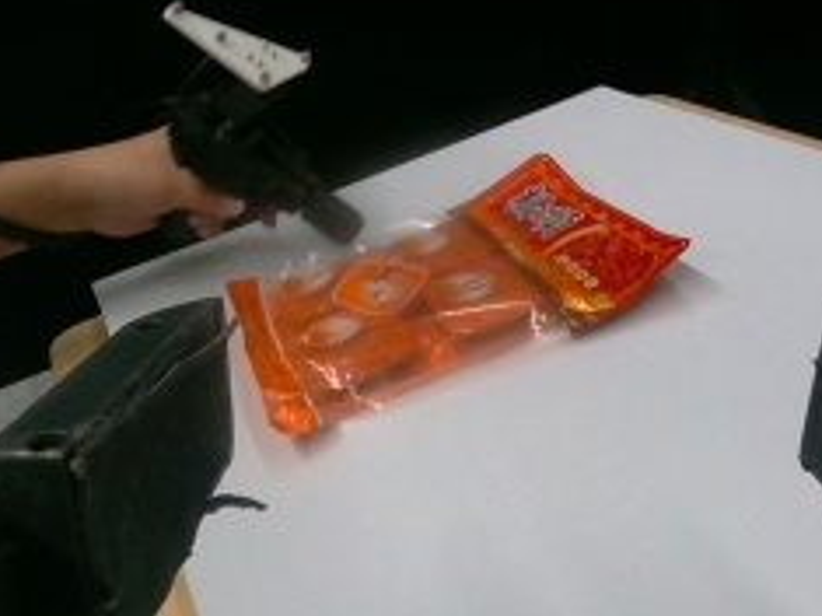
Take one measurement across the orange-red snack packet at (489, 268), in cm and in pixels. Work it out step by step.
Actual size ≈ 24.9 cm
Edges: (250, 357), (627, 217)
Size in the image = √((627 - 250)² + (357 - 217)²) = 402 px
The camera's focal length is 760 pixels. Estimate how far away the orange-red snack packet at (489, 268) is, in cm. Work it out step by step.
Depth = focal length × actual size / size in the image = 760 × 24.9 / 402 = 47.1 cm
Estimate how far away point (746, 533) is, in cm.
30.0
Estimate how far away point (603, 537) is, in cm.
31.1
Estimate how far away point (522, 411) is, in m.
0.384
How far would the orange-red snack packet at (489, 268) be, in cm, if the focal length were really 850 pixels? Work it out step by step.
Depth = focal length × actual size / size in the image = 850 × 24.9 / 402 = 52.6 cm
